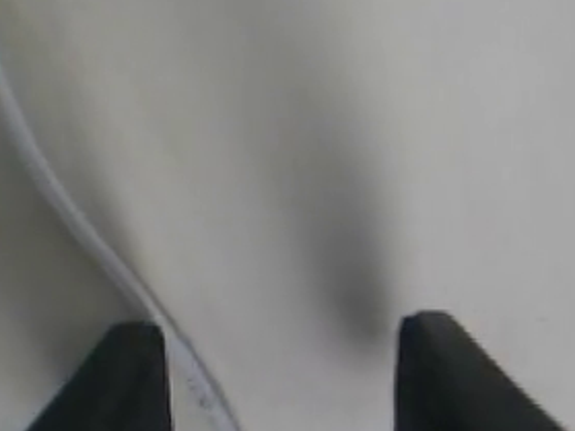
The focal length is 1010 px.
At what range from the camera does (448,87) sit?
123 mm

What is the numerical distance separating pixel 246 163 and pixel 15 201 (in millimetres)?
27

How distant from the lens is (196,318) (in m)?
0.124

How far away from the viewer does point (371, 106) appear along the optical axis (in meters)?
0.122

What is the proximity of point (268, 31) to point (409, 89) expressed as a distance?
0.74 inches

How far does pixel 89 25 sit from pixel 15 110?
1.3 centimetres

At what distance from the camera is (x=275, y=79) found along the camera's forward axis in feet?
0.387

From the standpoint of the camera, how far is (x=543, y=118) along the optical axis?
127mm

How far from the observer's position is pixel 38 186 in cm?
11.5

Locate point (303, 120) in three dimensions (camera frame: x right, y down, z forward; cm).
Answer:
(0.2, -1.1, 12.0)

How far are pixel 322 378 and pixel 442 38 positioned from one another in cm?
4.5

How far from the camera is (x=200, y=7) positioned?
114 mm

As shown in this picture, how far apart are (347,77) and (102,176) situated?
31 mm

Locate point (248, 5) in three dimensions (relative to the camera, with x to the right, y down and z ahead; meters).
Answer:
(-0.004, -0.024, 0.115)

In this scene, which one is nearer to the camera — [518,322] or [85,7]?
[85,7]

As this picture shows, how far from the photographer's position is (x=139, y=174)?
0.386 ft

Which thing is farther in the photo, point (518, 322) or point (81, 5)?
point (518, 322)

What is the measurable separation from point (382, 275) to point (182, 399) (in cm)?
2.9

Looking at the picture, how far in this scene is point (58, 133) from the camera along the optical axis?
114 millimetres

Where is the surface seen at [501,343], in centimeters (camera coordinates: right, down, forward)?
(2.8, 1.6, 13.4)
